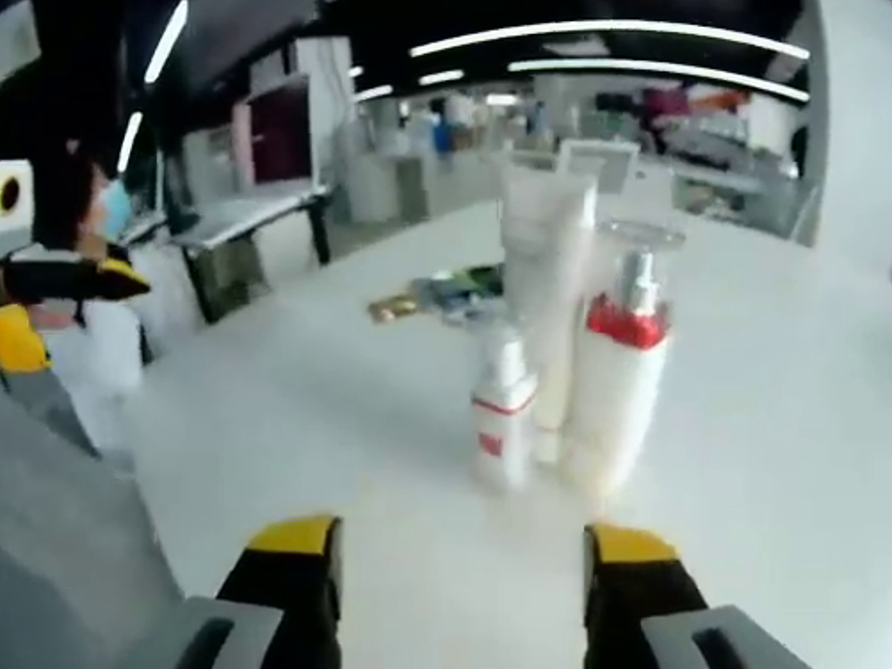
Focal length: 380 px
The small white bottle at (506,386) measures 31 mm across.
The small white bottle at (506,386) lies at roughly 180 mm from the camera.
